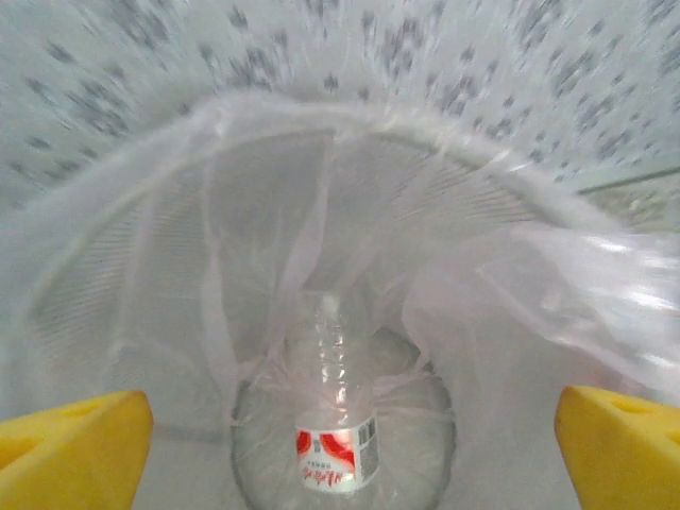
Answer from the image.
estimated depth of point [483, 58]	350 millimetres
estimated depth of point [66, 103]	295 millimetres
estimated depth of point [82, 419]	77 millimetres
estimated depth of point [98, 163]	349 millimetres
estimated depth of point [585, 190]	527 millimetres
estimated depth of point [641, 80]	420 millimetres
